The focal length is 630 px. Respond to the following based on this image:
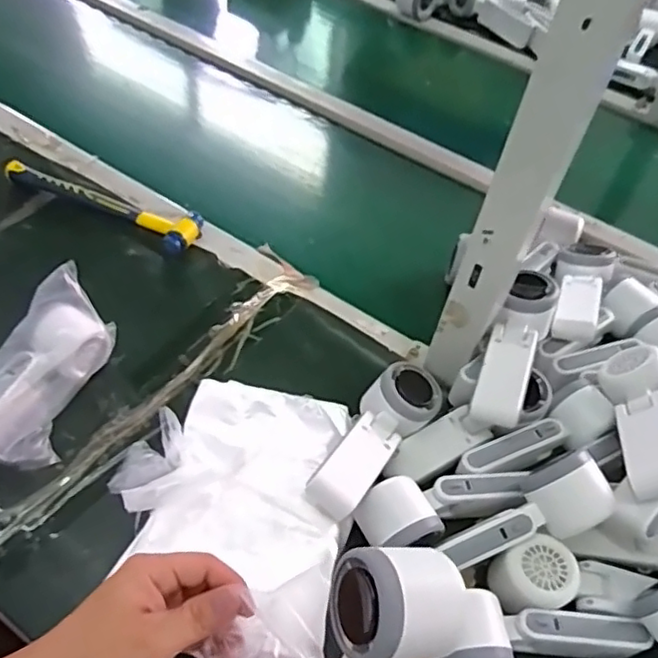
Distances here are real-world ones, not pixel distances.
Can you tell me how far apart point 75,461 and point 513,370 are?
0.388 metres

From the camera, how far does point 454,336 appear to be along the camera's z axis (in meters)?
0.588

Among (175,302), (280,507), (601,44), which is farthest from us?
(175,302)

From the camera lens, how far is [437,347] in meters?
0.606

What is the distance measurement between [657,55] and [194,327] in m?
1.005

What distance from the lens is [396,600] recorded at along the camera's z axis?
0.294 m

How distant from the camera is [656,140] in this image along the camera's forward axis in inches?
42.50

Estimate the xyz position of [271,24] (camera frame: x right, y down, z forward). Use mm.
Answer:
(-129, -656, 1499)

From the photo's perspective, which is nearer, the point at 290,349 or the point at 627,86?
the point at 290,349

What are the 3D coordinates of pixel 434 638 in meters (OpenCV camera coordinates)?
(0.054, 0.160, 0.305)

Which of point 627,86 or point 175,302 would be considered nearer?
point 175,302

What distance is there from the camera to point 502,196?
0.495 metres

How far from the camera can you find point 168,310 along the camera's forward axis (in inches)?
25.95

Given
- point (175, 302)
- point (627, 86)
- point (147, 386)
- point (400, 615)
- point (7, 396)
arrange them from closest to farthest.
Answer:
point (400, 615), point (7, 396), point (147, 386), point (175, 302), point (627, 86)

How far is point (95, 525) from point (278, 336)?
255mm

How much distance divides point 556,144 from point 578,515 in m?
0.270

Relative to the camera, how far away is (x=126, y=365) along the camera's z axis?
2.004 feet

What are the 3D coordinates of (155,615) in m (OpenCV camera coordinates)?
(-0.098, 0.162, 0.332)

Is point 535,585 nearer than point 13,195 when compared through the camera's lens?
Yes

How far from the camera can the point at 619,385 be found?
564mm

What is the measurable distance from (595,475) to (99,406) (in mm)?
434

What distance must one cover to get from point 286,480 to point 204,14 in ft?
6.244

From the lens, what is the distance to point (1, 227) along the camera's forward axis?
728 millimetres
